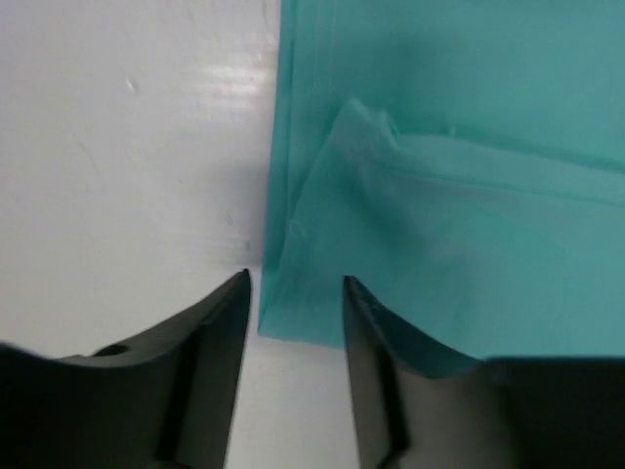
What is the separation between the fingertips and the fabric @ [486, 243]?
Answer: Around 3.5 inches.
